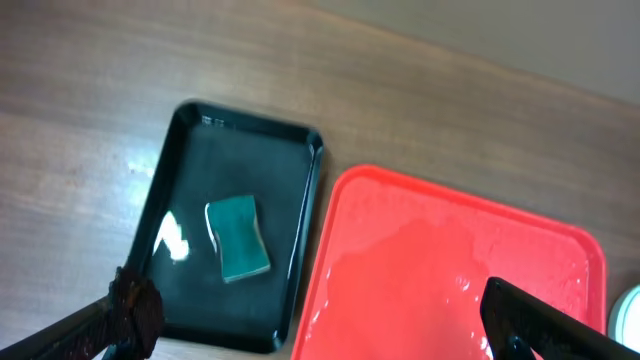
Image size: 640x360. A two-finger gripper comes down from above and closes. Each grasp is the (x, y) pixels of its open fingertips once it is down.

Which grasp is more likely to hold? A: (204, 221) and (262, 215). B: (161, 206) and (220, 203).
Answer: A

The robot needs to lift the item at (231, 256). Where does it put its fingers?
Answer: [[205, 246], [268, 229]]

